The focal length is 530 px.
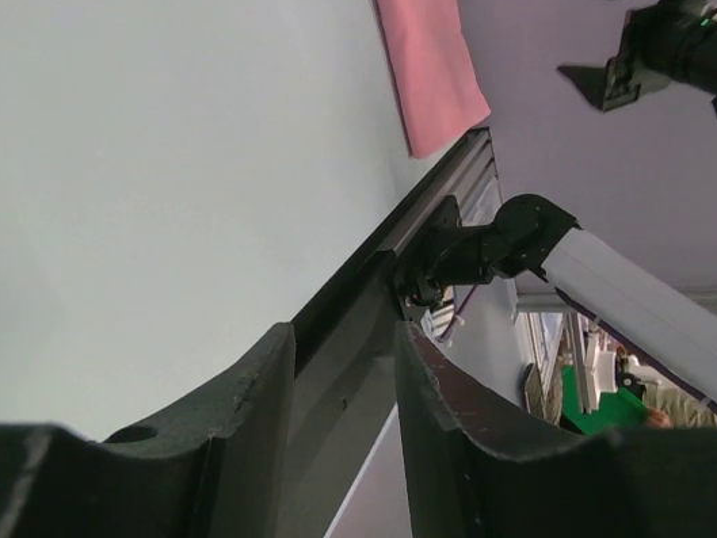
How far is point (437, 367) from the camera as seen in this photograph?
4.20 inches

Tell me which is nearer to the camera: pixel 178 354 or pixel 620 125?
pixel 178 354

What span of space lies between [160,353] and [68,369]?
51 millimetres

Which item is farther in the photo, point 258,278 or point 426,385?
point 258,278

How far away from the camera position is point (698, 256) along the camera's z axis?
0.78 m

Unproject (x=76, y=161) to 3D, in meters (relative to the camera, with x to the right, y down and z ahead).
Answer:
(-0.130, -0.050, 0.239)

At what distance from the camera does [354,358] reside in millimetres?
446

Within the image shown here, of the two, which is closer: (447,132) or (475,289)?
(447,132)

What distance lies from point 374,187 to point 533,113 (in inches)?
15.53

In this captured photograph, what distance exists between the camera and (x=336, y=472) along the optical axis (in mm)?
415

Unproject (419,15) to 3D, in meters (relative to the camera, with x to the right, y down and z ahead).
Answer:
(0.063, -0.264, 0.548)

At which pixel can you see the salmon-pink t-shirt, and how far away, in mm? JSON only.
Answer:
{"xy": [424, 37], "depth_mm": 555}

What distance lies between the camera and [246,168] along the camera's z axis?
1.115ft

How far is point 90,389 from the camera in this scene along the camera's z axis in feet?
0.80

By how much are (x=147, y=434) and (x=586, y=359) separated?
146.0 centimetres

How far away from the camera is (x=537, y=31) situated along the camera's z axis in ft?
2.32

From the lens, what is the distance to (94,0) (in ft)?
0.81

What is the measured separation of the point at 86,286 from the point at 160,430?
19.6 centimetres
